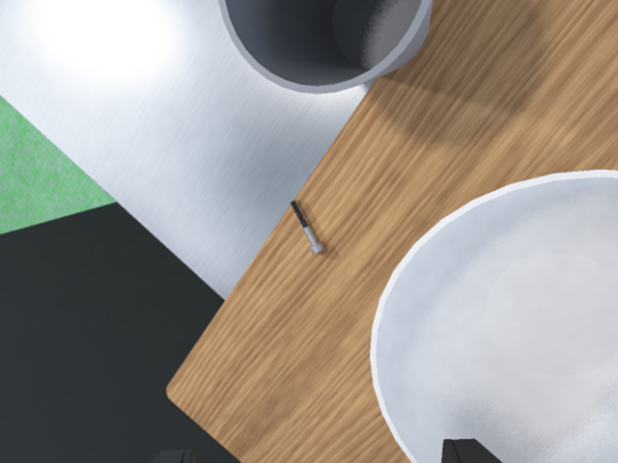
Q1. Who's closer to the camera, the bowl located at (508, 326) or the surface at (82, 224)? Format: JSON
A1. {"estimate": "bowl located at (508, 326)"}

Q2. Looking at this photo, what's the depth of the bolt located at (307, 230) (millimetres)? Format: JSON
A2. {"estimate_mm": 321}

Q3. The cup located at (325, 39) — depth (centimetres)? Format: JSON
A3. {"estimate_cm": 27.4}

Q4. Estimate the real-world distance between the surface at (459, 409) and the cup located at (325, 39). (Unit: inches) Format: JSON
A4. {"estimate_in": 9.3}

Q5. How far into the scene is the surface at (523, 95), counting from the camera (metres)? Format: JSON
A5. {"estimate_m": 0.264}

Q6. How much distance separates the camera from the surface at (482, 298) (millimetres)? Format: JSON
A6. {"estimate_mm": 296}

